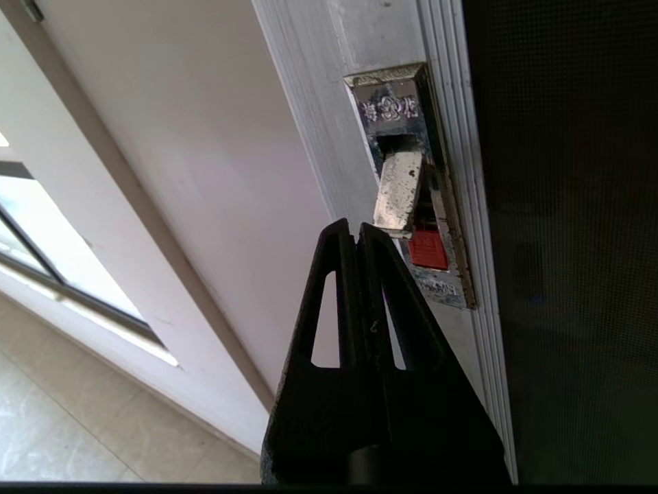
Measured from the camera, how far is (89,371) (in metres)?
2.42

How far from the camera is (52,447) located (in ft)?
6.78

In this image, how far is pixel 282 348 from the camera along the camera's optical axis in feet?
3.13

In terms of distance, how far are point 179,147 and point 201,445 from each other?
1.61 metres

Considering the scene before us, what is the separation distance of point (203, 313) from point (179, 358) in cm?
50.6

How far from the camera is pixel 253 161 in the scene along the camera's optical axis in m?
0.57

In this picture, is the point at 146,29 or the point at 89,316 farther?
the point at 89,316

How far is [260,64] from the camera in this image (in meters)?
0.46

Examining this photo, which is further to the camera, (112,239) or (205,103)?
(112,239)

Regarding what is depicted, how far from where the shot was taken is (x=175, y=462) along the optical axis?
1.85 meters

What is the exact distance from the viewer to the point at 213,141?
596 mm

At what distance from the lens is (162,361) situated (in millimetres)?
1614

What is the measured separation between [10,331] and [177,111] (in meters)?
3.13

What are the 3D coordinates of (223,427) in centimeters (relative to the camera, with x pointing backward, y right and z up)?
(-172.7, -41.7, -70.9)

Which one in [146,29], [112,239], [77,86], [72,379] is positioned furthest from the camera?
[72,379]

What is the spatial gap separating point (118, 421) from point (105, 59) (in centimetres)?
197.3

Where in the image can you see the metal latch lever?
(397, 188)

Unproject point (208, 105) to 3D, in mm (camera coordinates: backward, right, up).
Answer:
(-553, -152, 178)
